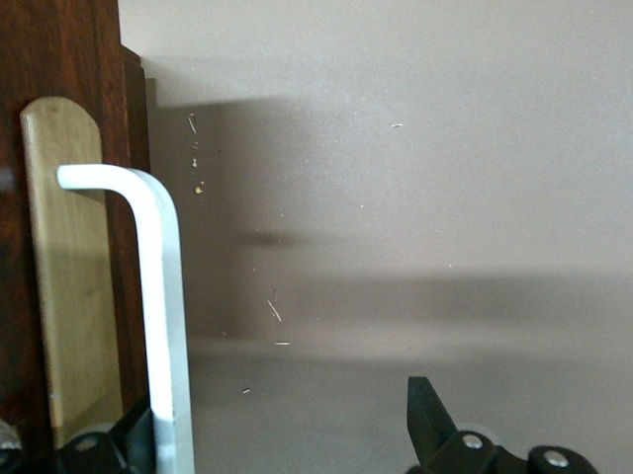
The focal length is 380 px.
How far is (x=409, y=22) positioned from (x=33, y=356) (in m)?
0.250

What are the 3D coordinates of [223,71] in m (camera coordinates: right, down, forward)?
(-0.064, -0.113, 0.254)

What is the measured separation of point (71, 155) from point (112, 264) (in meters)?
0.041

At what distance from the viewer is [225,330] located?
0.276 meters

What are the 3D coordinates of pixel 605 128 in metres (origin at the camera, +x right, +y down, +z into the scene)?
(0.167, -0.066, 0.221)

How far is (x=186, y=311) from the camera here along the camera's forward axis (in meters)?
0.279

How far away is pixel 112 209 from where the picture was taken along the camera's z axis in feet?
0.473

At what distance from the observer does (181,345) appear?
12.2 centimetres

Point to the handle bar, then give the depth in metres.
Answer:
[163,316], 0.114 metres

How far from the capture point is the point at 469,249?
0.793ft

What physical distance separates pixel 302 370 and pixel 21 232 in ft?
0.648

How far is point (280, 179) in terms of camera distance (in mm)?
256

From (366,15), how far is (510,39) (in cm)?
8.7

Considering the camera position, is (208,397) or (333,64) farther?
(208,397)

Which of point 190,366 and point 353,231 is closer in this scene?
point 353,231

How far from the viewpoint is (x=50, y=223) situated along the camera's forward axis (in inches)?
4.70

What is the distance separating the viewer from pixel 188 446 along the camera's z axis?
0.413 ft

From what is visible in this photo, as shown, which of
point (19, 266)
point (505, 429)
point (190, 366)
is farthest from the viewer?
point (190, 366)
